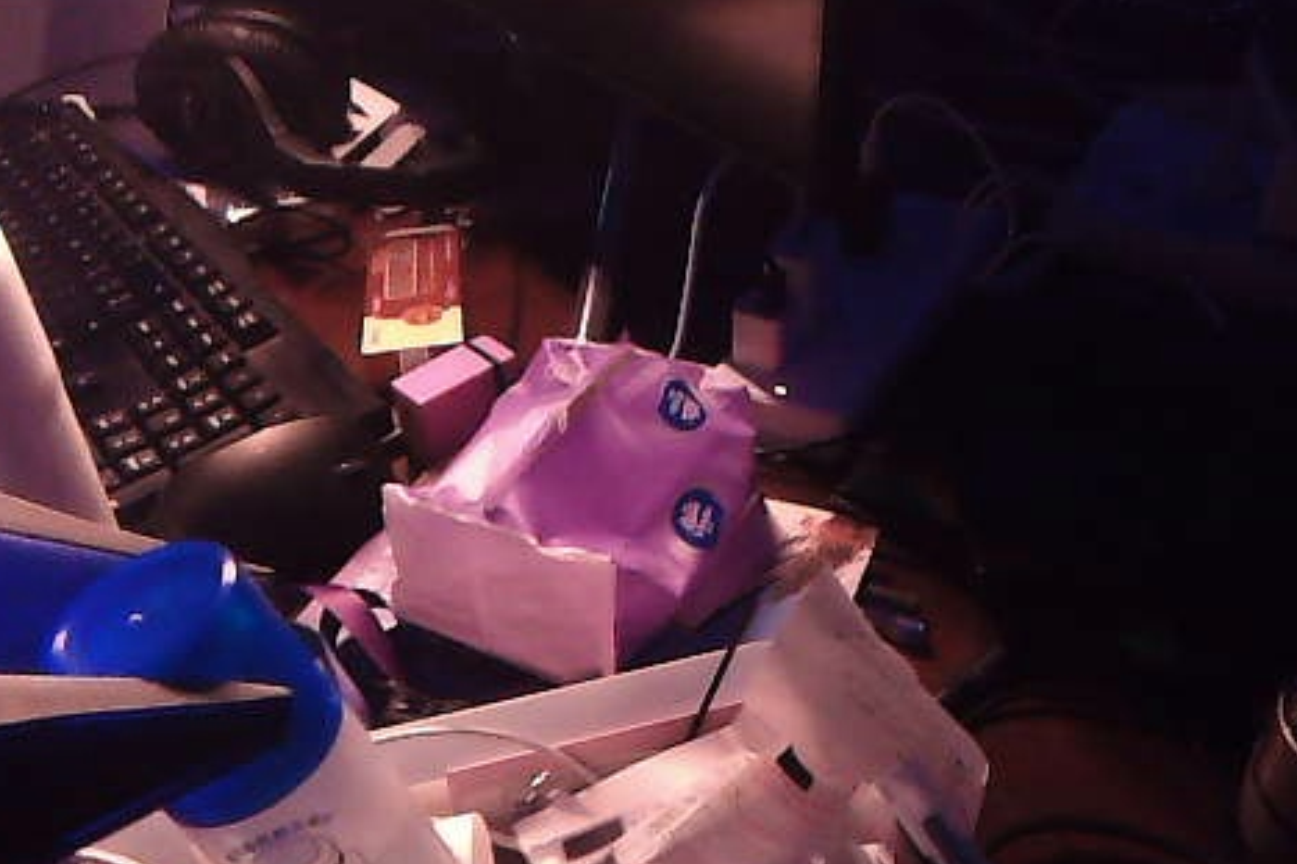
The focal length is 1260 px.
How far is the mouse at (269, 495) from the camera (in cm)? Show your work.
Actual span ≈ 5.9 cm
Endpoints: (269, 426), (269, 568)
Span in pixels = 568 − 426 = 142 px
Distance = focal length × actual span ÷ span in pixels = 1260 × 5.9 ÷ 142 = 52.4 cm
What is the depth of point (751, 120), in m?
0.52
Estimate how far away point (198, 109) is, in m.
0.73
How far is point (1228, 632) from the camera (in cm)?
49.8
